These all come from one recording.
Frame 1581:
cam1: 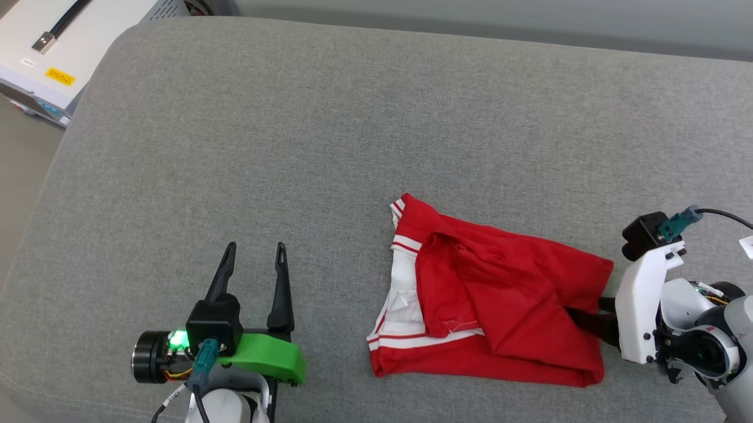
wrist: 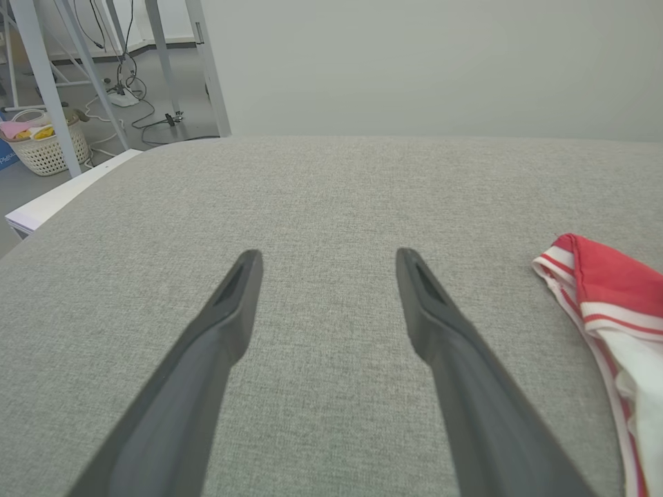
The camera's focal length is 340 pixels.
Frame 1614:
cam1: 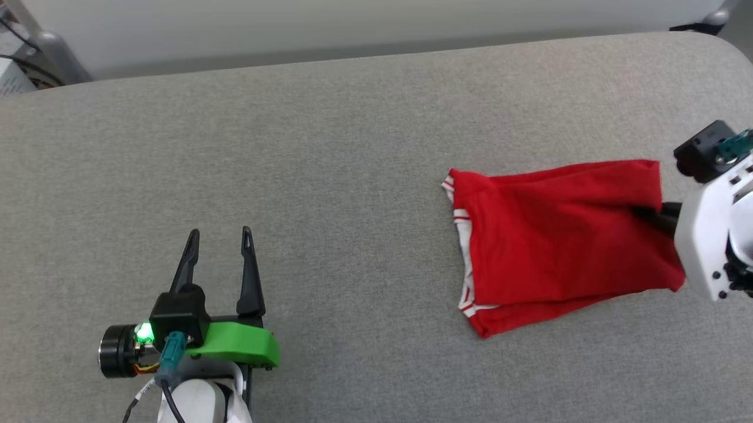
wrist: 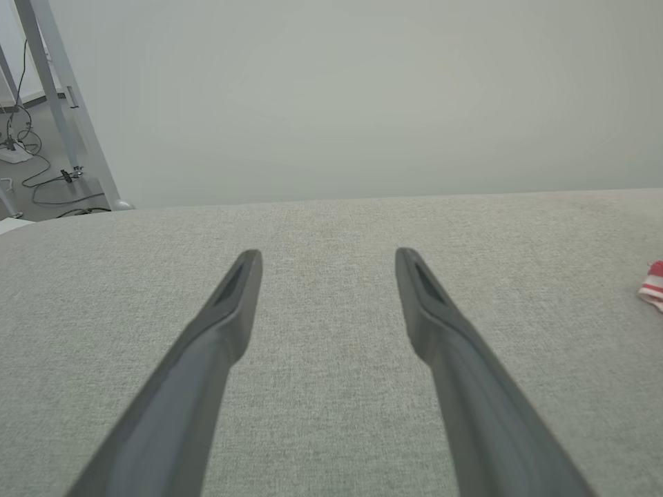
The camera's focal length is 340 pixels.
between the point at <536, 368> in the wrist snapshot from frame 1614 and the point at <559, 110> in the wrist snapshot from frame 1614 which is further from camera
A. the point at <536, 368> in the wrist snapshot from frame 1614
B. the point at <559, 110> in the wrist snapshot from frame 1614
B
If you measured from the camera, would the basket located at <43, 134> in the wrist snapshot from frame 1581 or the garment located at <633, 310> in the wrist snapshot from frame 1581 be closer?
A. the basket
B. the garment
B
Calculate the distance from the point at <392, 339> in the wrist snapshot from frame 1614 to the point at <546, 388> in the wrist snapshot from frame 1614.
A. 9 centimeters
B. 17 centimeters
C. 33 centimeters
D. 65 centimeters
A
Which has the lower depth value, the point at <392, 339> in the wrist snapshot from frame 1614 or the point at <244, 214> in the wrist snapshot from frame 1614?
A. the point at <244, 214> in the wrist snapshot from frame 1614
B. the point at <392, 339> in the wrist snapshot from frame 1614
B
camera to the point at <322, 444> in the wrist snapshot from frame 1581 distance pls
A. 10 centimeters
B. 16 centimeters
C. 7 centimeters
B
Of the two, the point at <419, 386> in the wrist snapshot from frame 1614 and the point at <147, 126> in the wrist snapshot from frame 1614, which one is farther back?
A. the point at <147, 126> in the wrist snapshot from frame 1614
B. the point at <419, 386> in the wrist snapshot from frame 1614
A
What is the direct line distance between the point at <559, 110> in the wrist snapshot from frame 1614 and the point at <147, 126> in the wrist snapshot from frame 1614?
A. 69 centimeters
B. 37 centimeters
A
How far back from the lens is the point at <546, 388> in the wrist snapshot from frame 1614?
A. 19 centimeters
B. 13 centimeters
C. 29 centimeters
A
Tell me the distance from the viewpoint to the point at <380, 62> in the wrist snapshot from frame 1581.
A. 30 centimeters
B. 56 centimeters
B
